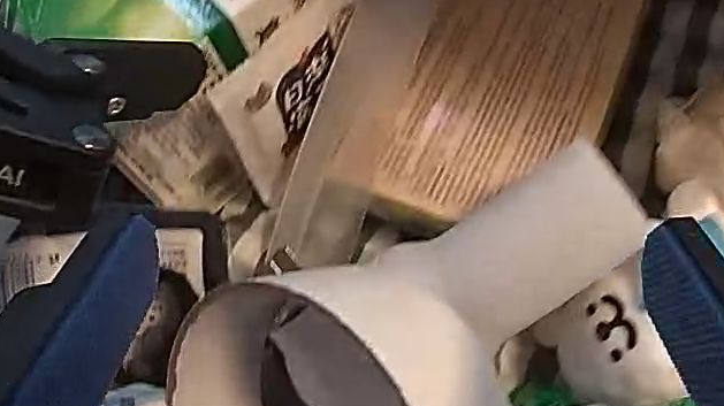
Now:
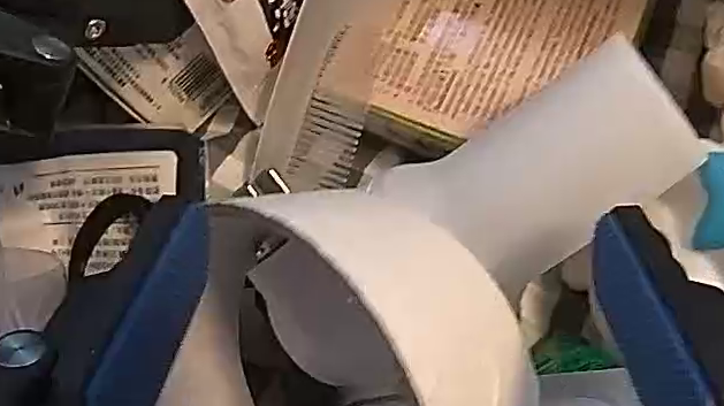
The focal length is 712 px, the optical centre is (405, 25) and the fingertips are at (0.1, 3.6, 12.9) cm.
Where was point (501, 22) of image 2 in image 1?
[484, 121]
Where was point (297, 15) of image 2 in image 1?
[310, 117]
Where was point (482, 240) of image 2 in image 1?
[469, 306]
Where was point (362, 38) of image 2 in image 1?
[364, 136]
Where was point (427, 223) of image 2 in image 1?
[423, 292]
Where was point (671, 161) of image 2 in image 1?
[625, 240]
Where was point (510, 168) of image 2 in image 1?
[492, 247]
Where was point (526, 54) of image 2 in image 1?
[506, 148]
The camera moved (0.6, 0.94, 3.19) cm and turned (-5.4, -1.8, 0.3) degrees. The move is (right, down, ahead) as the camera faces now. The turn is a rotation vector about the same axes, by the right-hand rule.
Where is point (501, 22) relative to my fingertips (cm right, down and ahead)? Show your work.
Match in image 1: (484, 121)
Lens distortion: small
With the camera's turn undone = (484, 121) rotated by (5.4, 1.8, -0.3) degrees = (506, 53)
Shift in y = 53 - 22 = 31 px
Pixels from centre = 53 - 25 = 28 px
Depth = (focal length * move down - pixels from centre * move ahead) / shift = (712 * 0.94 - 28 * 3.19) / 31 = (669.28 - 89.32) / 31 = 579.96 / 31 = 18.7 cm
Right of the camera = (x - centre x) * depth / focal length = (501 - 405) * 18.7 / 712 = 2.5 cm
Down from the camera = (y - centre y) * depth / focal length = (22 - 25) * 18.7 / 712 = -0.1 cm
Offset = (right, down, depth) - fingertips = (2.5, -0.1, 18.7) - (0.1, 3.6, 12.9) = (2.4, -3.7, 5.8) cm
If I closed now, would that point be between the fingertips? no
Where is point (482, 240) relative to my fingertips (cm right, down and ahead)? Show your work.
Match in image 1: (469, 306)
Lens distortion: too large to triangulate
Depth ≈ 13.2 cm
Right of the camera = (x - centre x) * depth / focal length = (482 - 405) * 13.2 / 712 = 1.4 cm
Down from the camera = (y - centre y) * depth / focal length = (240 - 25) * 13.2 / 712 = 4.0 cm
Offset = (right, down, depth) - fingertips = (1.4, 4.0, 13.2) - (0.1, 3.6, 12.9) = (1.3, 0.4, 0.3) cm
If I closed now, would that point be between the fingertips? yes
